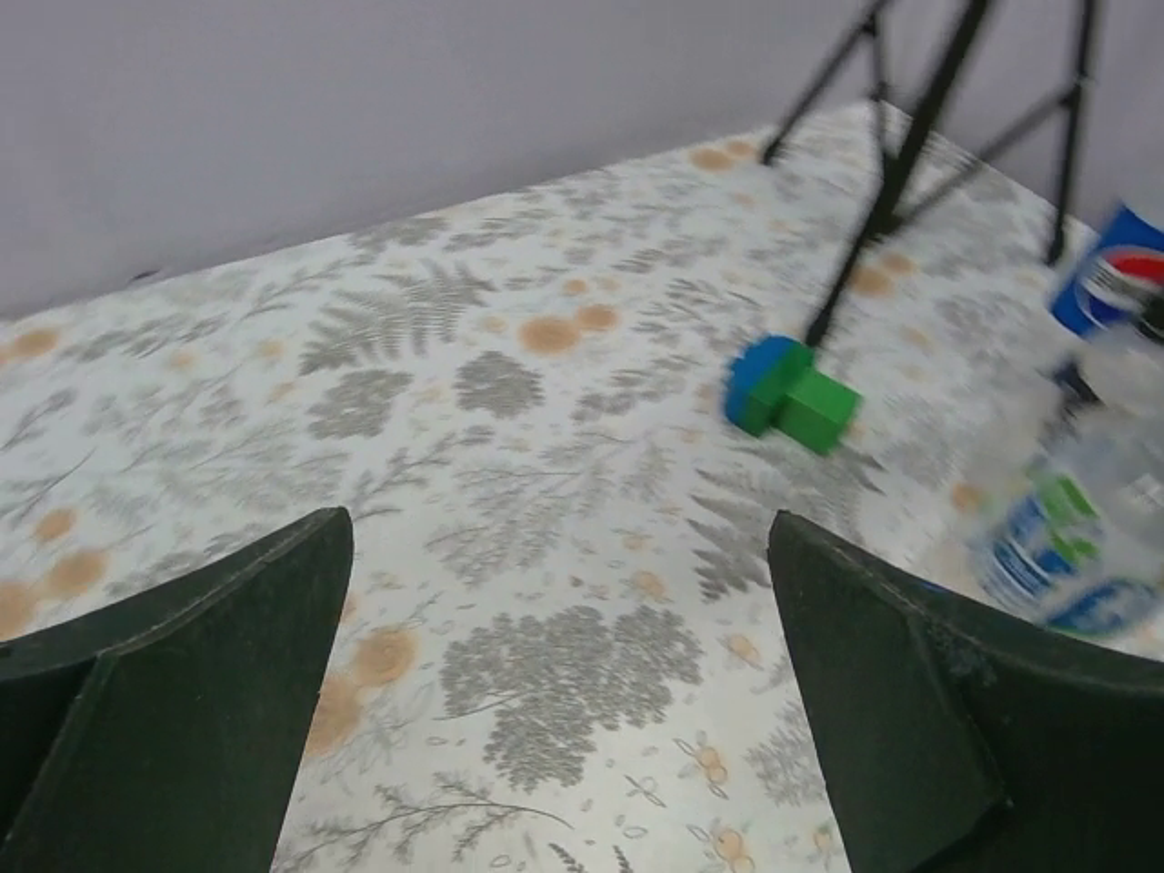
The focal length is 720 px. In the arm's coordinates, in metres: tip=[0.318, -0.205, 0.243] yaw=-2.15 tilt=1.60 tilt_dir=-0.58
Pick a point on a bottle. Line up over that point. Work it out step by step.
Bottle: at (1073, 559)
Spot straight below the gripper: (548, 815)
Error right in the picture ~ 0.186 m
Error up in the picture ~ 0.052 m
Picture right, in the arm's axes = (cos(yaw), sin(yaw)) = (cos(-2.15), sin(-2.15)) = (-0.547, -0.837)
Picture up, in the arm's axes = (-sin(yaw), cos(yaw)) = (0.837, -0.547)
Move = error right * picture right + error up * picture up = 0.186 * (-0.547, -0.837) + 0.052 * (0.837, -0.547) = (-0.058, -0.184) m
Target = tip + move = (0.318, -0.205) + (-0.058, -0.184) = (0.260, -0.389) m
Distance to move = sqrt((-0.058)**2 + (-0.184)**2) = 0.193 m
Already lined up (within 0.02 m)? 0.193 >= 0.02, so no
